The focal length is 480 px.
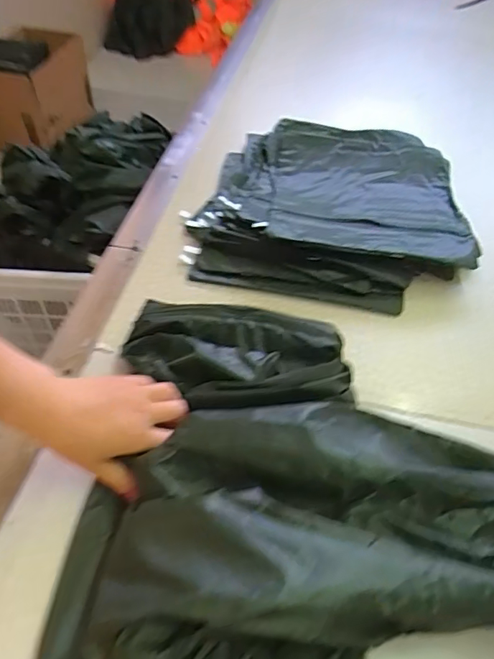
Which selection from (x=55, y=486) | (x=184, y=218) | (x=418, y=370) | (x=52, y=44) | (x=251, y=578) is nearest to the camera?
(x=251, y=578)

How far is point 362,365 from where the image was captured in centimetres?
53.8

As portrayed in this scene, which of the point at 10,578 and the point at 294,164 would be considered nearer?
the point at 10,578

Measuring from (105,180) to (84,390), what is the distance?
101.9 cm

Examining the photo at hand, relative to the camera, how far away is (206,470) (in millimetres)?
386

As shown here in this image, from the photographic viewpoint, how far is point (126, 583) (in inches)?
12.53

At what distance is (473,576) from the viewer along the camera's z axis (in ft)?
1.061

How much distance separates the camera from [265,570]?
12.05 inches

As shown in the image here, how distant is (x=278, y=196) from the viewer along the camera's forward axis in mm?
697

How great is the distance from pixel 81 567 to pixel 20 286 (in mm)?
945

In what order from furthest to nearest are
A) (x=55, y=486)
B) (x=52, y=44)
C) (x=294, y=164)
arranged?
(x=52, y=44)
(x=294, y=164)
(x=55, y=486)

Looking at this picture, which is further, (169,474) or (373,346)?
(373,346)

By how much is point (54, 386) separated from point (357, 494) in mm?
252

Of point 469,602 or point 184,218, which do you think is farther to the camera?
point 184,218

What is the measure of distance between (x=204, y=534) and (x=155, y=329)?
0.244m

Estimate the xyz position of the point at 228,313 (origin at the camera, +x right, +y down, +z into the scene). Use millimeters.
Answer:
(-19, -17, 514)

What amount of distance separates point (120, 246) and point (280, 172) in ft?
0.919

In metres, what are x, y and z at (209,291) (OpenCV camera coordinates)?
(-0.047, -0.047, 0.600)

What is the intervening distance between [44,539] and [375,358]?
0.372 m

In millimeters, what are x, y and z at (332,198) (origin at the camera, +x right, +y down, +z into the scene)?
(127, -193, 712)

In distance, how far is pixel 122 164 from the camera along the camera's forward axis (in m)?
1.293

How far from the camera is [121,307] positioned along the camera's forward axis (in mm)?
576

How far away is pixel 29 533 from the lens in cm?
39.8
